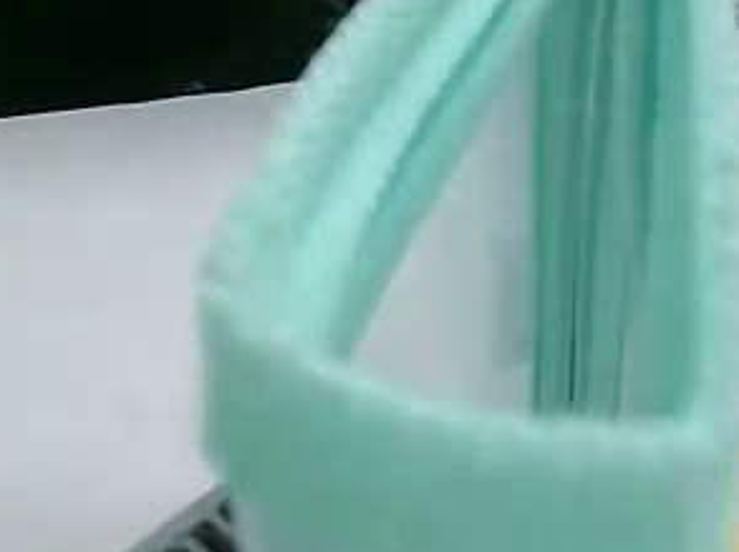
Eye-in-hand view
The camera depth at pixel (8, 505) is 12.6in.
From where the picture was taken, pixel (137, 427) is about 13.4in away.
From where the picture was taken, pixel (87, 21) is about 25.3in away.
In this image, the depth of pixel (11, 465) is roughly 13.0in.
Between pixel (87, 132) and pixel (64, 399), the one closer to the camera is pixel (64, 399).
The estimated distance from pixel (87, 21) to pixel (87, 132) is 7.9in.
